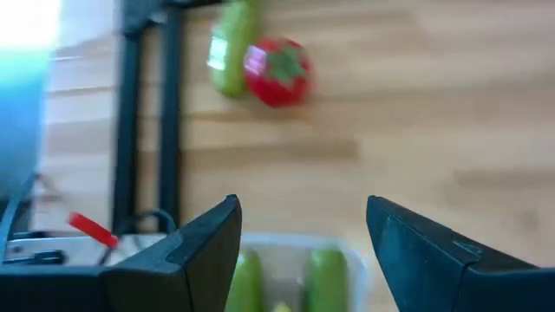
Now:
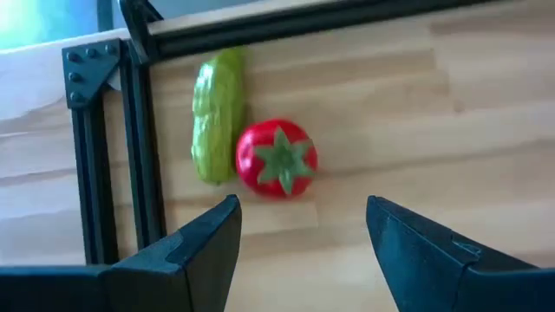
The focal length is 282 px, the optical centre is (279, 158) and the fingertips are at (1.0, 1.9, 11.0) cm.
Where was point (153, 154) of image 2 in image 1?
[179, 77]
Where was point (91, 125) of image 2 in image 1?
[135, 50]
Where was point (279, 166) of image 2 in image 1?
[284, 69]
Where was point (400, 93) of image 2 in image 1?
[384, 39]
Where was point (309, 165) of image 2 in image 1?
[304, 69]
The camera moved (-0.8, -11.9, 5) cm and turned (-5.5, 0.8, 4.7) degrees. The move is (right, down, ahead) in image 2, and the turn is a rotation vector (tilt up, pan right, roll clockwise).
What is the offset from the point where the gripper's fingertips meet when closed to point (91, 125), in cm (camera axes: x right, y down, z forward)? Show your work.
In image 1: (135, 50)
Lens distortion: small
With the camera's turn undone = (135, 50) rotated by (5.5, -0.8, -4.7) degrees = (114, 30)
Disparity in y = 30 - 125 = -95 px
Pixels from centre = 30 - 158 = -128 px
Depth = (focal length × move down - pixels from centre × move ahead) / disparity = (282 × (-11.9) - (-128) × 5) / (-95) = (-3355.8 - (-640)) / (-95) = -2715.8 / (-95) = 28.6 cm
Right of the camera ≈ -19.4 cm
Down from the camera ≈ -3.5 cm
Offset = (right, down, depth) - fingertips = (-19.4, -3.5, 28.6) - (1.0, 1.9, 11.0) = (-20.4, -5.4, 17.6) cm
Would closing now pinch that exact spot? no
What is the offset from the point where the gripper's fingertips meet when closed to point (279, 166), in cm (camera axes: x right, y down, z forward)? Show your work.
In image 1: (284, 69)
Lens distortion: small
With the camera's turn undone = (284, 69) rotated by (5.5, -0.8, -4.7) degrees = (271, 38)
Disparity in y = 38 - 166 = -128 px
Pixels from centre = 38 - 158 = -120 px
Depth = (focal length × move down - pixels from centre × move ahead) / disparity = (282 × (-11.9) - (-120) × 5) / (-128) = (-3355.8 - (-600)) / (-128) = -2755.8 / (-128) = 21.5 cm
Right of the camera = (x - centre x) × depth / focal length = (279 - 279) × 21.5 / 282 = 0.0 cm
Down from the camera = (y - centre y) × depth / focal length = (166 - 158) × 21.5 / 282 = 0.6 cm
Offset = (right, down, depth) - fingertips = (0.0, 0.6, 21.5) - (1.0, 1.9, 11.0) = (-1.0, -1.3, 10.5) cm
Would closing now pinch that exact spot? no
